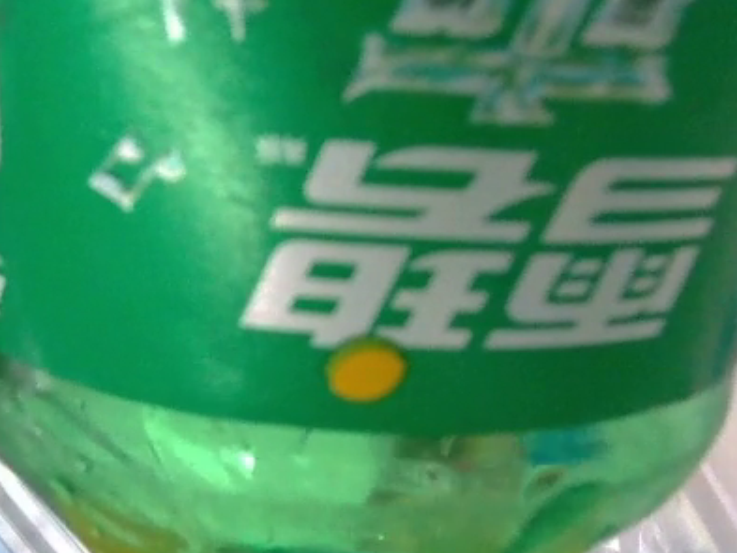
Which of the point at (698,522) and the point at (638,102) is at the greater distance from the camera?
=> point at (698,522)
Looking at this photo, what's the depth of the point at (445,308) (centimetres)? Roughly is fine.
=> 4
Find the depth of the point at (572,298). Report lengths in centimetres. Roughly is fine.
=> 5
